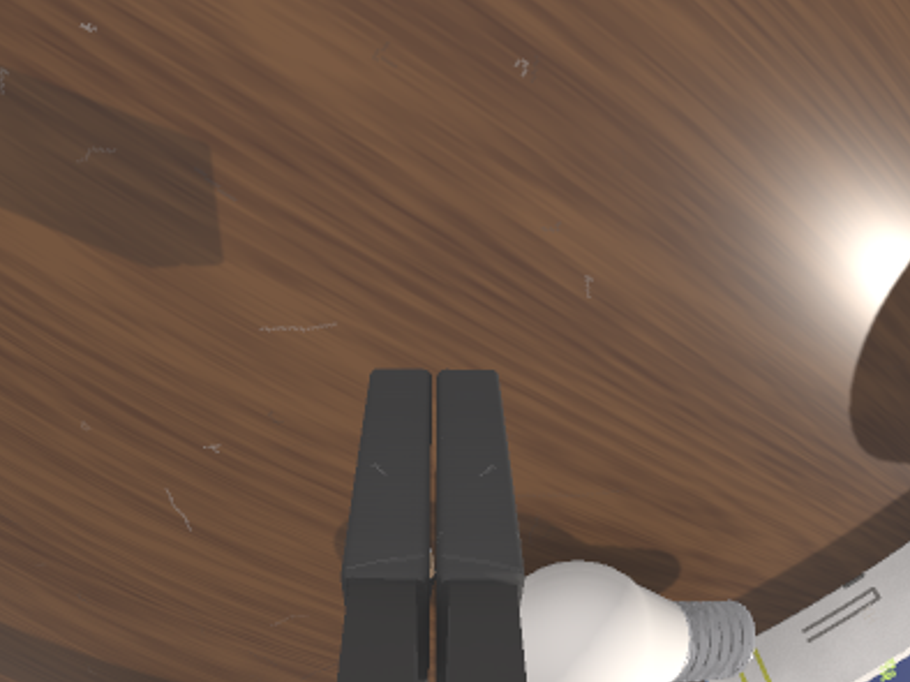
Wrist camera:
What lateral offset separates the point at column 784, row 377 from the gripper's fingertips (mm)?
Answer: right by 89
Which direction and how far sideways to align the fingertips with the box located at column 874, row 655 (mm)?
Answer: right by 157
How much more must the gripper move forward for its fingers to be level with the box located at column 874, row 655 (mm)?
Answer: 15
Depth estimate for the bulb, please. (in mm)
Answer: 134
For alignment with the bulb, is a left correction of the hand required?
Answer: no
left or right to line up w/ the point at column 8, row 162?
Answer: left
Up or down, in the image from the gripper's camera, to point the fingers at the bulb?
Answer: down
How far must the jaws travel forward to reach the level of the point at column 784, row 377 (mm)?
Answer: 46
